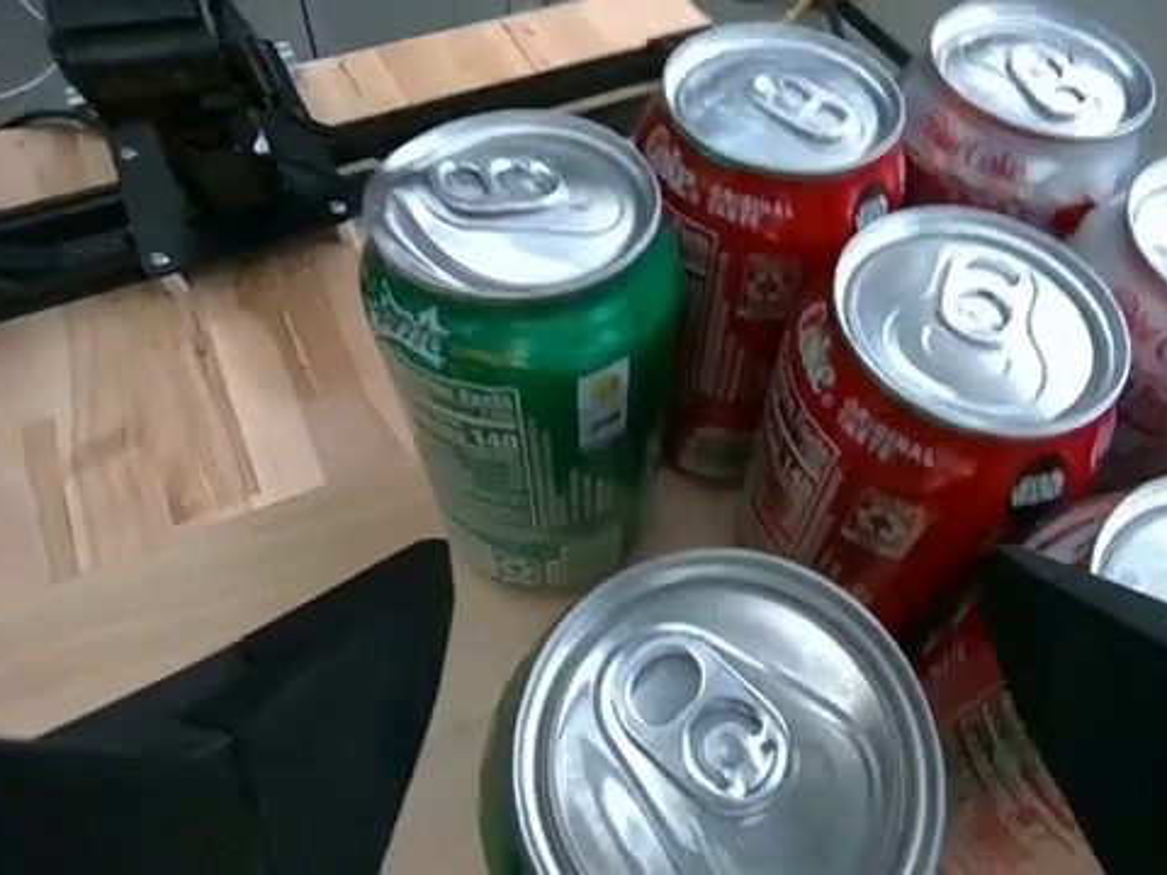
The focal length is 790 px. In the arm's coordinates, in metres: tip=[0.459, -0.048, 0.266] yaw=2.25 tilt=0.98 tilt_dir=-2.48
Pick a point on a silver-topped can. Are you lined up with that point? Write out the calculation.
Silver-topped can: pixel (706, 706)
Going straight down, the gripper lands at: (737, 573)
Error right in the picture ~ -0.005 m
Error up in the picture ~ -0.018 m
Picture right, in the arm's axes = (cos(yaw), sin(yaw)) = (cos(2.25), sin(2.25)) = (-0.628, 0.778)
Picture up, in the arm's axes = (-sin(yaw), cos(yaw)) = (-0.778, -0.628)
Move = error right * picture right + error up * picture up = -0.005 * (-0.628, 0.778) + (-0.018) * (-0.778, -0.628) = (0.017, 0.007) m
Goal = tip + move = (0.459, -0.048) + (0.017, 0.007) = (0.476, -0.041) m
Length of the move = sqrt(0.017**2 + 0.007**2) = 0.018 m
Lined up (within 0.02 m)? 0.018 < 0.02, so yes
